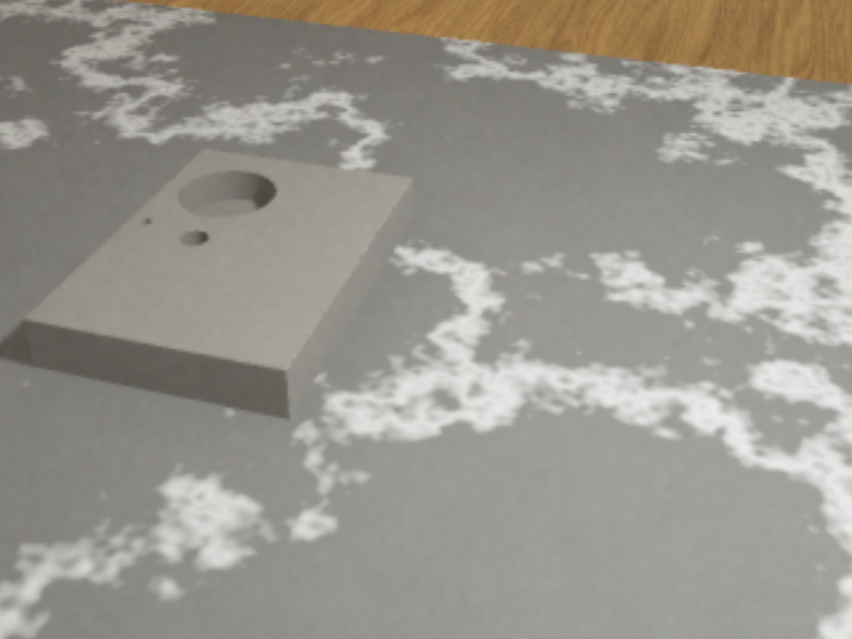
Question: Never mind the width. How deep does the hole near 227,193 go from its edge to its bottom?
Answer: 0.02 m

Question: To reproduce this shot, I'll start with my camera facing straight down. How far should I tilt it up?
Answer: 55°

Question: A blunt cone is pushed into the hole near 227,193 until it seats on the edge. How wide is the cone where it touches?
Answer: 0.05 m

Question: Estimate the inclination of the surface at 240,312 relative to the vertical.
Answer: 90°

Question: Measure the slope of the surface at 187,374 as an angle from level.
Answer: 90°

